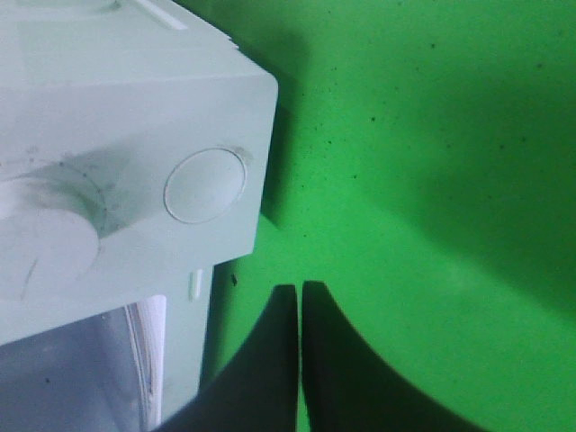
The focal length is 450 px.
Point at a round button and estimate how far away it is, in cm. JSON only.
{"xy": [204, 184], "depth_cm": 17.6}
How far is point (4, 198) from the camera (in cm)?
12.9
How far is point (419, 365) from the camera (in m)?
0.16
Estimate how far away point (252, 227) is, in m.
0.21
